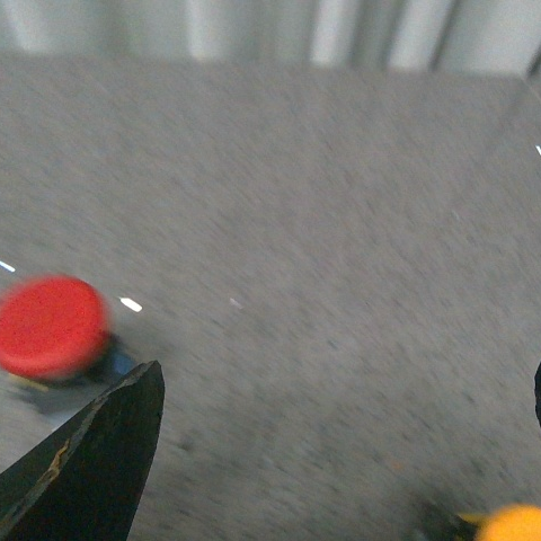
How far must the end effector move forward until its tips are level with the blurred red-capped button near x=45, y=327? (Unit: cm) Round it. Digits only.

4

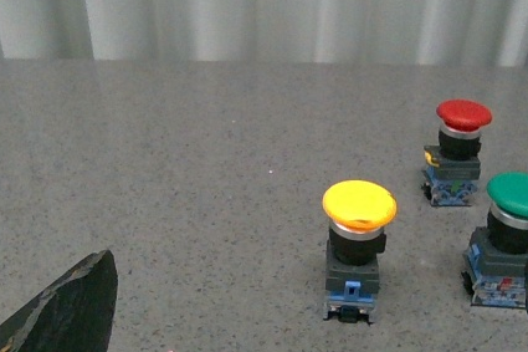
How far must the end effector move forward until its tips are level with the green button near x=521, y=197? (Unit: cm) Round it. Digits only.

14

